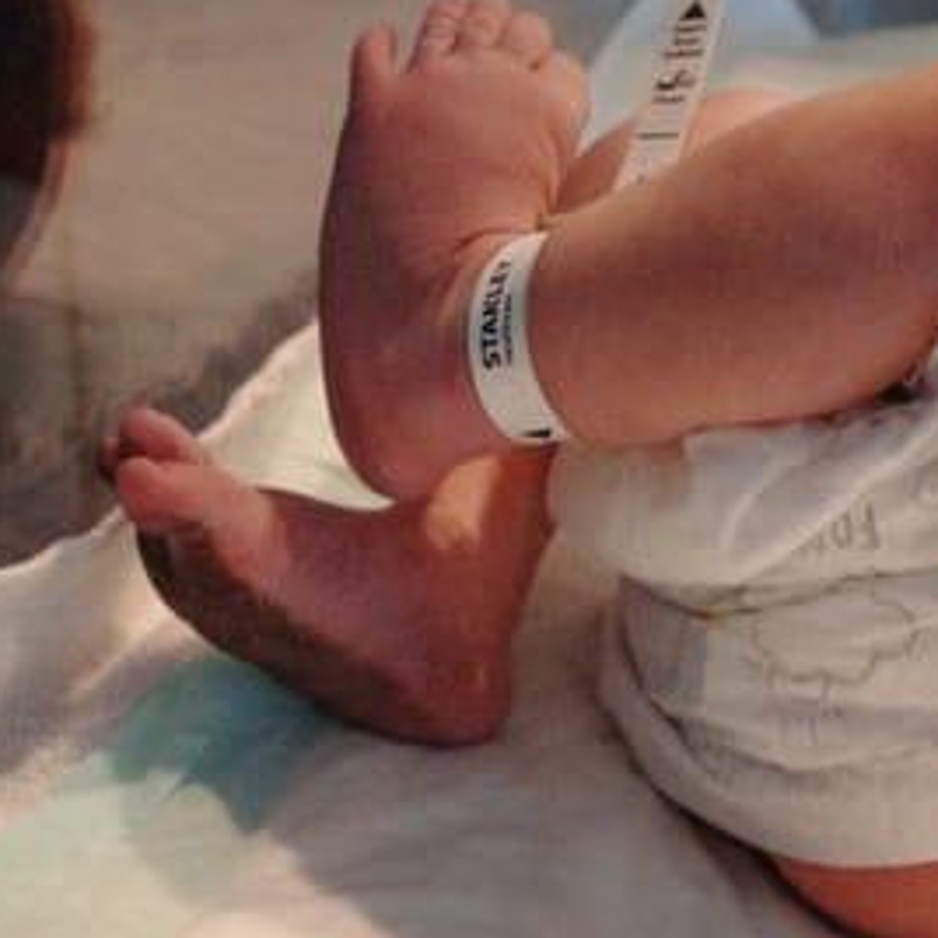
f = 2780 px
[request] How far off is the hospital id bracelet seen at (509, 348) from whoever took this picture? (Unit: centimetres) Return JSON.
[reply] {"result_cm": 41.6}
